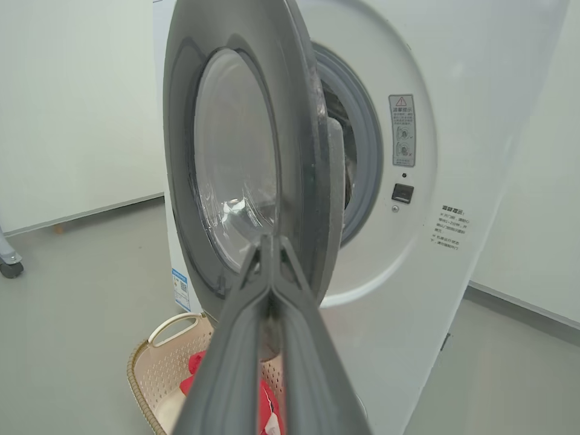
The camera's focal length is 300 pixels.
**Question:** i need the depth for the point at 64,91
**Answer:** Around 0.987 m.

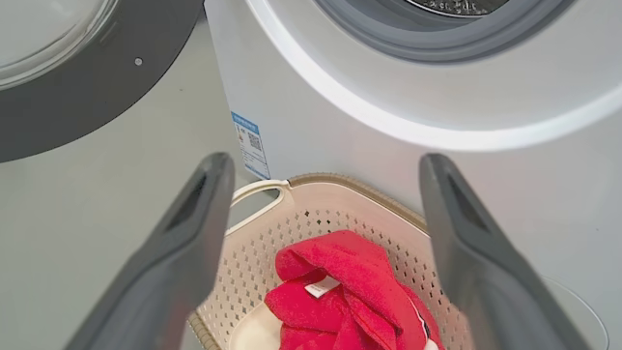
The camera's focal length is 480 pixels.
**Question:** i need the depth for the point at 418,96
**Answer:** Around 0.458 m.

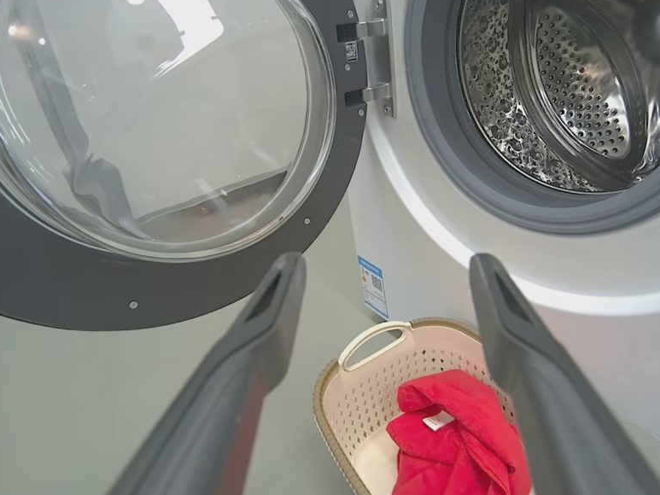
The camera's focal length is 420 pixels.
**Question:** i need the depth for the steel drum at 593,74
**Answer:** Around 0.610 m.

